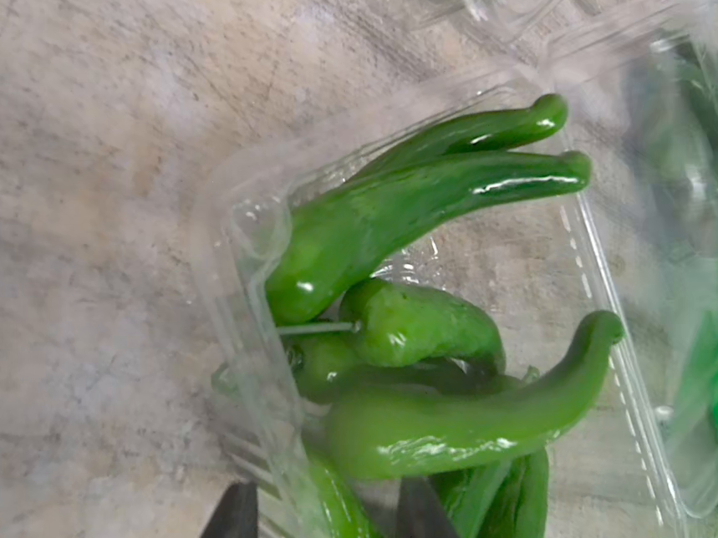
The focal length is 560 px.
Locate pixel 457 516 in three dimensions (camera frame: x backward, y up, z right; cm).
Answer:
(-14.4, -5.4, 2.3)

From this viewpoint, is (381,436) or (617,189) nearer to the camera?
(381,436)

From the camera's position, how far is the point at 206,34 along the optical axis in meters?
0.157

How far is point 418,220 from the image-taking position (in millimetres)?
139

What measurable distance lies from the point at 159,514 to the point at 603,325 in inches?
5.10

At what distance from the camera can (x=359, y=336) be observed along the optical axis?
0.134 meters

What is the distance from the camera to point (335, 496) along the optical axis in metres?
0.141

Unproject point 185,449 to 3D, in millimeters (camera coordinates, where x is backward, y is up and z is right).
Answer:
(-147, -42, -45)

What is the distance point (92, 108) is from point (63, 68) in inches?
0.43

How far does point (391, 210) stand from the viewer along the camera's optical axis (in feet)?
0.443

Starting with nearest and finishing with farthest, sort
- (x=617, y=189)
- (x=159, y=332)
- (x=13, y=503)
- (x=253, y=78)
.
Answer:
1. (x=13, y=503)
2. (x=159, y=332)
3. (x=253, y=78)
4. (x=617, y=189)

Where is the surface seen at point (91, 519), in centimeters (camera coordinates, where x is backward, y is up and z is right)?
(-13.2, -5.2, -6.1)

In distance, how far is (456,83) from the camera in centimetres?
23.4

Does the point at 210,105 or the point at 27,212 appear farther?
the point at 210,105

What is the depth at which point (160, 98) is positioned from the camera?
147mm

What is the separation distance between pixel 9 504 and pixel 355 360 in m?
0.079

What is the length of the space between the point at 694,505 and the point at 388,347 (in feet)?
1.001

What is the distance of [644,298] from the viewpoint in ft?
1.100

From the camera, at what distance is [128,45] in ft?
0.465

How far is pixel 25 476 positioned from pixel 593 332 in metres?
0.148

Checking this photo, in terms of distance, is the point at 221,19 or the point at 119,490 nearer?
the point at 119,490

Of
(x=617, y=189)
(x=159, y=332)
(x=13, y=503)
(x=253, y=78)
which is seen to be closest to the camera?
(x=13, y=503)

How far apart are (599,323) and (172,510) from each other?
12.6 cm
